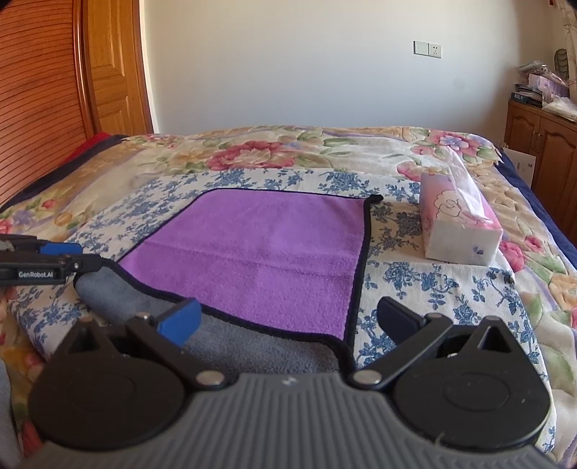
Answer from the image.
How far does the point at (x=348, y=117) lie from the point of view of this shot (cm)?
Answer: I'd estimate 148.8 cm.
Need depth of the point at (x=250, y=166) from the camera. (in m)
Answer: About 0.626 m from the camera.
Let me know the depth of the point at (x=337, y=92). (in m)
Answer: About 1.414 m.
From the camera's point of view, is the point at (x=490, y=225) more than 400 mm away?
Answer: No.
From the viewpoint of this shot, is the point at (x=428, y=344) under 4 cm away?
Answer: No.
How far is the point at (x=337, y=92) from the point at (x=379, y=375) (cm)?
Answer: Best guess: 164.7 cm.
